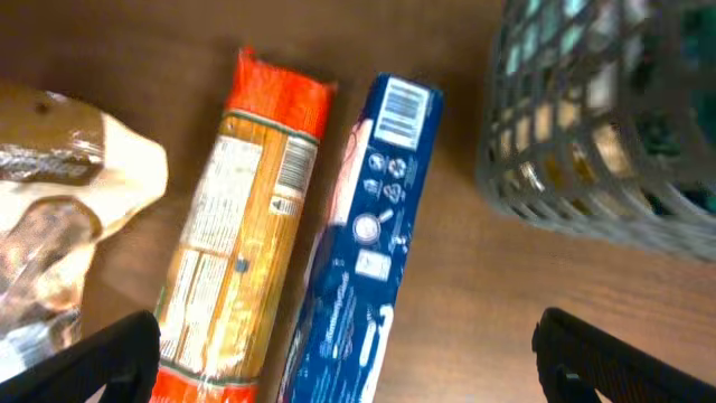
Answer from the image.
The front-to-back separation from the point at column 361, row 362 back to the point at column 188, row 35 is 80mm.
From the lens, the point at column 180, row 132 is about 289mm away.
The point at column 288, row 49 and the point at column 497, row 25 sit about 206mm from each other.
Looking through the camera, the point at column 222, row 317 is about 240mm away.
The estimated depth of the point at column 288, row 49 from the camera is 314mm.
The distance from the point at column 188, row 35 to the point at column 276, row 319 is 245mm.
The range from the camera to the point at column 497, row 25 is 355mm.
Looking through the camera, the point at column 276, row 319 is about 284mm away.
